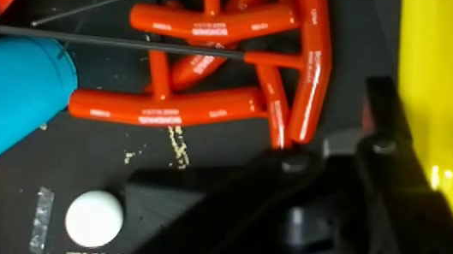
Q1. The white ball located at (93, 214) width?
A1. about 1.6 in

